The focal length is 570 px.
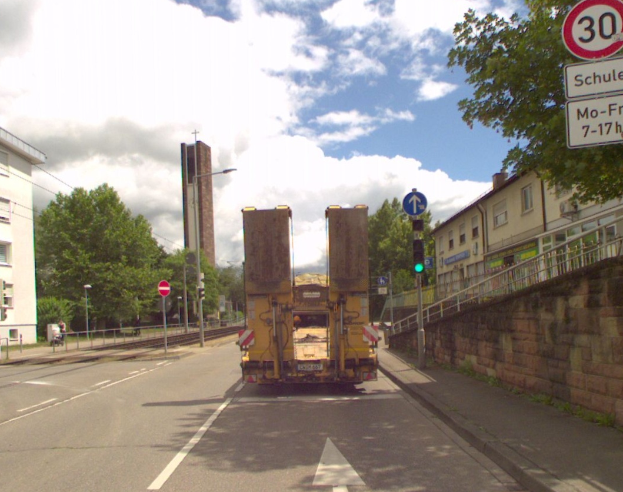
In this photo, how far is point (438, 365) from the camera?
547 inches

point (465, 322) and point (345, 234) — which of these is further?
point (465, 322)

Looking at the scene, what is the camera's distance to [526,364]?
340 inches

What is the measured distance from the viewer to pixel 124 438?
6.99m

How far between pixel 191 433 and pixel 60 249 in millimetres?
47843

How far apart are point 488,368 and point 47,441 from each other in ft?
24.3

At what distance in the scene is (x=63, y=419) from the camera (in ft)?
27.1

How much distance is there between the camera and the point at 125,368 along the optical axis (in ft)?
55.0

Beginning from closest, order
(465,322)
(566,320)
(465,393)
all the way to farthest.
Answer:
(566,320)
(465,393)
(465,322)

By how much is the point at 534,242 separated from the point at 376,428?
22.6m

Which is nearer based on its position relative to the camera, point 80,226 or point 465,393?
point 465,393

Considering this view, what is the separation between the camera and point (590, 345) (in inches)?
263

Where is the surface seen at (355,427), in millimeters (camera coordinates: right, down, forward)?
(584, 2388, 7375)

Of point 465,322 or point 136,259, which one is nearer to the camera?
point 465,322

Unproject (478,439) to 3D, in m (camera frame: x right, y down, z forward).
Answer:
(1.83, 2.10, 6.10)

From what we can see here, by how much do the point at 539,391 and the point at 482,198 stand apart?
27795mm

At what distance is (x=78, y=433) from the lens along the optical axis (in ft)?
23.8

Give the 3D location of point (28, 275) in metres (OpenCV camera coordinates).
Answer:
(-18.42, 1.97, 36.61)

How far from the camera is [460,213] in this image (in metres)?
39.8

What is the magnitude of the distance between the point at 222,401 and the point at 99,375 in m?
6.53

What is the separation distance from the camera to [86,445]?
6.58 meters

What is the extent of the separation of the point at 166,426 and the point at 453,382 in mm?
5304

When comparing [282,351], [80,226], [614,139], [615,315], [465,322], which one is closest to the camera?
[614,139]
